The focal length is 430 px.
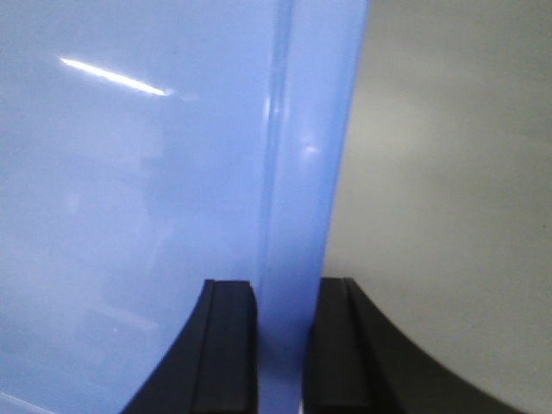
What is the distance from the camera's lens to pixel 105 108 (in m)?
0.166

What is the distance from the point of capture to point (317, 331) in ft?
0.288

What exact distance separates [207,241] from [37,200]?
0.243 feet

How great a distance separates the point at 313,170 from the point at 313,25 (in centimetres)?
3.6

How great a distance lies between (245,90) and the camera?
16.3 centimetres

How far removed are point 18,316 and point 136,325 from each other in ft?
0.181

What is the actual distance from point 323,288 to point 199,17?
11.0 centimetres

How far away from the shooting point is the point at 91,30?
0.511 feet

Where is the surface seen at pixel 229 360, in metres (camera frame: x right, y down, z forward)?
(-0.008, 0.030, 0.077)

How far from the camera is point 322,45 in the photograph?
0.330 feet

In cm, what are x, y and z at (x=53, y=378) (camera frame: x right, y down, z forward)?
(-10.2, 8.5, 19.6)

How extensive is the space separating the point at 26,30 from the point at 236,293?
0.133 m

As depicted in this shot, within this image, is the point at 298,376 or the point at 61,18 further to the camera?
the point at 61,18

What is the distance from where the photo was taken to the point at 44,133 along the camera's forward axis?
0.568 ft

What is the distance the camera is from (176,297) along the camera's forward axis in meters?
0.176

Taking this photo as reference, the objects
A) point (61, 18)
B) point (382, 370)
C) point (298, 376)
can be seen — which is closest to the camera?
point (382, 370)

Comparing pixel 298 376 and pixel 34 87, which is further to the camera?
pixel 34 87

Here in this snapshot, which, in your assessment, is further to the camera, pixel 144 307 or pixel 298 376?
pixel 144 307

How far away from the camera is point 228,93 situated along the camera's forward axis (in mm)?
164

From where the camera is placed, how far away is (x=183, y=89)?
0.164 metres

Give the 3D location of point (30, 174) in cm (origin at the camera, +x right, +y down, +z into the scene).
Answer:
(-10.2, -0.7, 17.8)

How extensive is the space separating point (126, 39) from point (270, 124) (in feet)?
0.200

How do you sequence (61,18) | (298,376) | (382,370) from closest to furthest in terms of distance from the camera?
(382,370), (298,376), (61,18)
